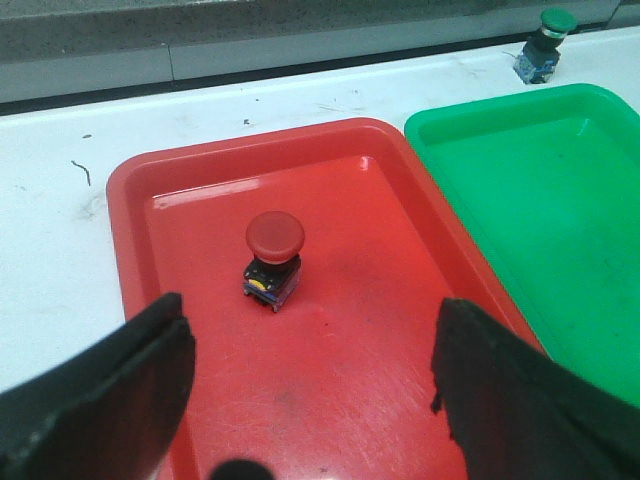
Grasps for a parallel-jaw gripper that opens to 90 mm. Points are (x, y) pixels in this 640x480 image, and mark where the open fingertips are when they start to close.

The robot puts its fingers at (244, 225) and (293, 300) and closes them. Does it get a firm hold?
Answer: Yes

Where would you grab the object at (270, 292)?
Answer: [[231, 257], [316, 260]]

